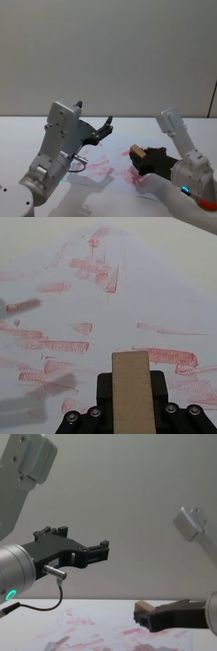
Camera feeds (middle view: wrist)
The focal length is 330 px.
Seen from the camera, the small pale wooden stamp at (132,398) lies at a depth of 15.6 centimetres.
The z-distance from the camera to the point at (71,235) is 36.0 centimetres.
Along the camera's viewing axis, the point at (20,301) is 30.2 centimetres out.
Along the camera's viewing axis, the point at (20,374) is 25.6 centimetres out.
The distance from the camera to the point at (87,279) is 31.8 centimetres.
Taking depth into account, the point at (20,301) and the small pale wooden stamp at (132,398) are 18.0 centimetres apart.
